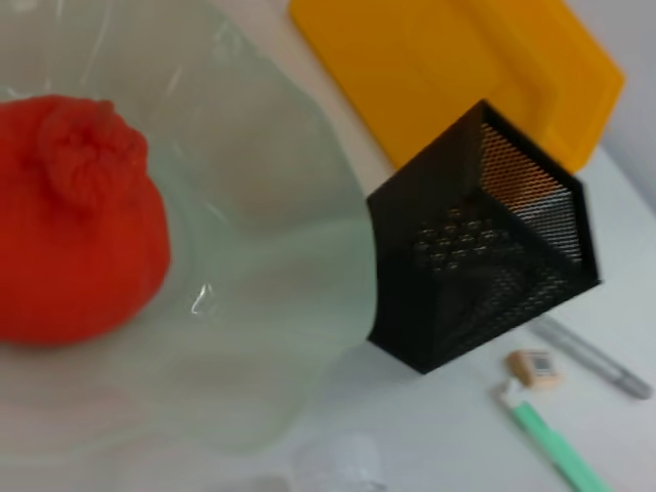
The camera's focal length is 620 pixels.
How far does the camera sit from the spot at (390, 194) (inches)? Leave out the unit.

12.7

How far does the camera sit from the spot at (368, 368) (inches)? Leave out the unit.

13.2

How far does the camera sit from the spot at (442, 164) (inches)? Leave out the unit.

11.5

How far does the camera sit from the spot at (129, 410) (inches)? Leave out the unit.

9.3

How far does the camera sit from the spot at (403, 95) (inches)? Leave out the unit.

16.0

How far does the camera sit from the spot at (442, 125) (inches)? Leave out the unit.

15.4

